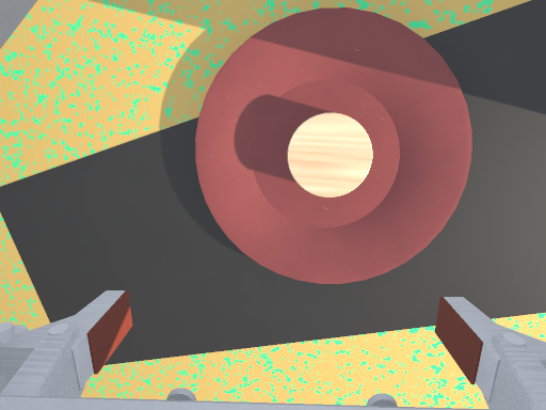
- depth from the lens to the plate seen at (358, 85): 8.4 in
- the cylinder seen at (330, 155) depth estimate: 8.1 in
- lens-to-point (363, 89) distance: 8.4 in
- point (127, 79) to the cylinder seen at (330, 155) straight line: 6.8 in
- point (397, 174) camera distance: 8.7 in
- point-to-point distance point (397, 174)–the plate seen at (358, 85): 2.6 in
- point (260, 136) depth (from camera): 9.3 in
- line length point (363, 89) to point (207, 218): 6.0 in
